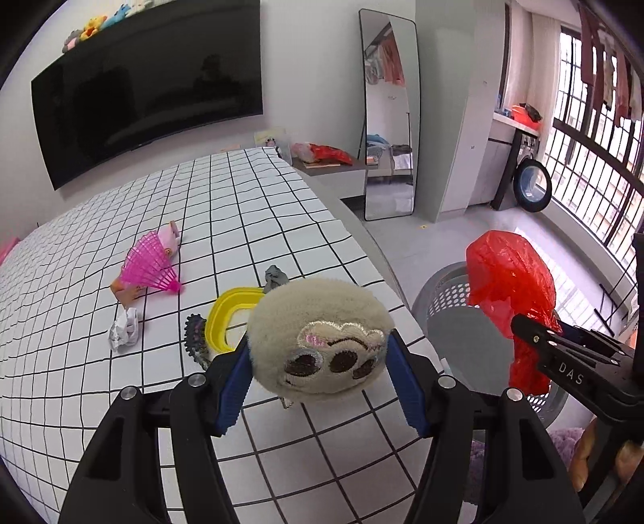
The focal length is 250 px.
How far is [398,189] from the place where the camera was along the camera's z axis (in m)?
1.60

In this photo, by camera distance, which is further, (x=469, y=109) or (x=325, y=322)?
(x=469, y=109)

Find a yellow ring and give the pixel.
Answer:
(230, 315)

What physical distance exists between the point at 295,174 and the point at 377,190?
1.23 meters

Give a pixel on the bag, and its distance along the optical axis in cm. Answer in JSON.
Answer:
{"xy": [507, 274], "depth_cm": 16.6}

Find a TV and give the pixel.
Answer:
(141, 89)

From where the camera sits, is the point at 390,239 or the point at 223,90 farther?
the point at 390,239

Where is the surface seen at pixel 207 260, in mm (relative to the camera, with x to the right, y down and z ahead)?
(-142, -11, 282)

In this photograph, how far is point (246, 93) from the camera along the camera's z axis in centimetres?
101.6

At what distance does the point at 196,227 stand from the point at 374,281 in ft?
0.87

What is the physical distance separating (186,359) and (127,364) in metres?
0.07

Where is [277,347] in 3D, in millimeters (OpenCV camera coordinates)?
(-16, 29, 87)

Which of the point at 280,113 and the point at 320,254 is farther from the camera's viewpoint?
the point at 280,113

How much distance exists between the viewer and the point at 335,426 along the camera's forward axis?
15.7cm

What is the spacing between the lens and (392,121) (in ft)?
4.30

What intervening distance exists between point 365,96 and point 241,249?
4.442 ft

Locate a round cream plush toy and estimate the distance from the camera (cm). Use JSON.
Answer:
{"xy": [318, 335], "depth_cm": 8.9}

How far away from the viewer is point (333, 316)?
0.09 m

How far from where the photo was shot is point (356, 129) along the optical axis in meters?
1.43

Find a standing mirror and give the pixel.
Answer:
[389,117]

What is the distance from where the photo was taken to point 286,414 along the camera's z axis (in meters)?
0.16

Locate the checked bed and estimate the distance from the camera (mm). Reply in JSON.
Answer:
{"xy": [262, 214], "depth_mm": 349}

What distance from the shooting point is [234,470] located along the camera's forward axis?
12.7cm
